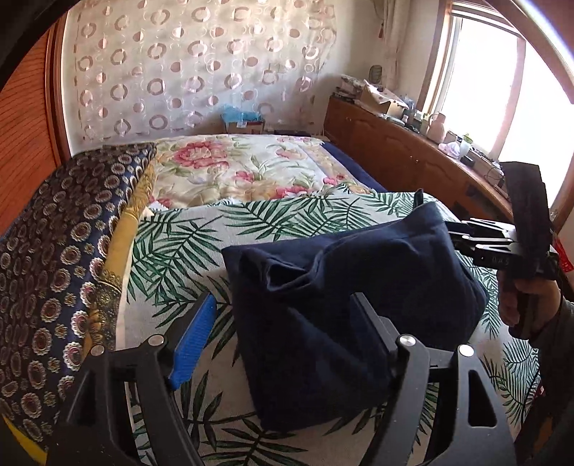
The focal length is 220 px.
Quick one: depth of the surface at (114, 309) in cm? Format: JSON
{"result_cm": 10.9}
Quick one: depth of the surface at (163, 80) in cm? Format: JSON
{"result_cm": 115.7}
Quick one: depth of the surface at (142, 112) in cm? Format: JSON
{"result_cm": 125.6}
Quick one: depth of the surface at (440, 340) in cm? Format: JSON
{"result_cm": 12.3}
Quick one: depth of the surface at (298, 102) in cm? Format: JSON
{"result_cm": 167.4}
